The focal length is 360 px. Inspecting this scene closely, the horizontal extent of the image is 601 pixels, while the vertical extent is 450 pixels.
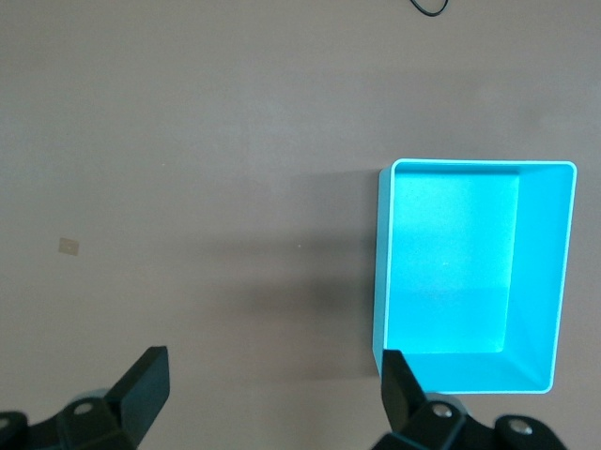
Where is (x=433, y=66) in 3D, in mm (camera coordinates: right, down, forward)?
(195, -240, 538)

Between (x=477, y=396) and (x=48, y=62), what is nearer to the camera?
(x=48, y=62)

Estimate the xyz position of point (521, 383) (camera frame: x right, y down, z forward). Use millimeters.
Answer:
(314, 226, 516)

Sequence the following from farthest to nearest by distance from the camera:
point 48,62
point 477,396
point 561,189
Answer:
point 477,396 > point 48,62 > point 561,189

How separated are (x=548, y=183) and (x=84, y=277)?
70.1 cm

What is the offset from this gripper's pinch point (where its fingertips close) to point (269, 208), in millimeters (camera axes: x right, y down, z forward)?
(-39, -87, 394)

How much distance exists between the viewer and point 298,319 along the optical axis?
58.2cm

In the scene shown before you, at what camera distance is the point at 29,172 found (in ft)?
1.77

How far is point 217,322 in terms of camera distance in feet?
1.90

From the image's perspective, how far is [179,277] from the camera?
0.57 metres

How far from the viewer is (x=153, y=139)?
0.54 metres

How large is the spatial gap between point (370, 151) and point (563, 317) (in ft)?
1.39

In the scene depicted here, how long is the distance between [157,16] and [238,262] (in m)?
0.38

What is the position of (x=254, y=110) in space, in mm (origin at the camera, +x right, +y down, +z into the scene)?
(-72, -173, 539)

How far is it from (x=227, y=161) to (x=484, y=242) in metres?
0.42

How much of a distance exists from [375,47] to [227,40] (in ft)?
0.71

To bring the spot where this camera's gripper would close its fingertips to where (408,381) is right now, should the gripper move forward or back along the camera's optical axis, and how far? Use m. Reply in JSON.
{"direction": "back", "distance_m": 0.043}

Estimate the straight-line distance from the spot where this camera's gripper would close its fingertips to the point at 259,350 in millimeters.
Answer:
450

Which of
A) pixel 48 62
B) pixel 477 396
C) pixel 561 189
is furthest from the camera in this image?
pixel 477 396

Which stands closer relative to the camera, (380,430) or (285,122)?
(285,122)

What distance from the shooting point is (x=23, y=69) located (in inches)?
20.53

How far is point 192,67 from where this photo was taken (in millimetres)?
528

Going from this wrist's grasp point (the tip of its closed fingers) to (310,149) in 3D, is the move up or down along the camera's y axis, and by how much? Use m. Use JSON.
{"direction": "up", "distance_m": 0.176}

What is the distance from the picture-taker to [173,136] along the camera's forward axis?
0.54m

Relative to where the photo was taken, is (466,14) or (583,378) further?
(583,378)

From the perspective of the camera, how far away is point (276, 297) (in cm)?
57.6

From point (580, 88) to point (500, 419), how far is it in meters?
0.64
